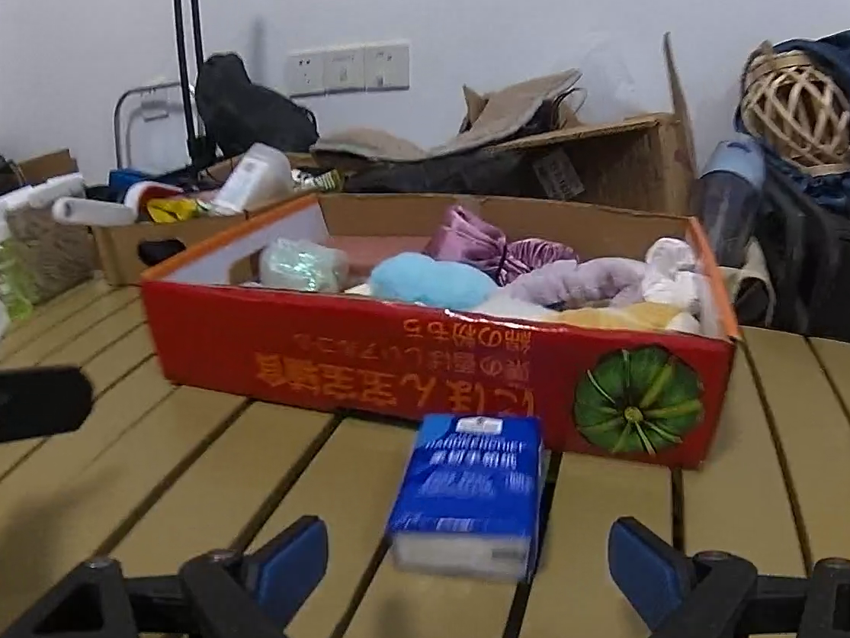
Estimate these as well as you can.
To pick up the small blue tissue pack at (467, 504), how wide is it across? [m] approximately 0.053 m
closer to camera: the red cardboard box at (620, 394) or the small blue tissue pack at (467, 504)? the small blue tissue pack
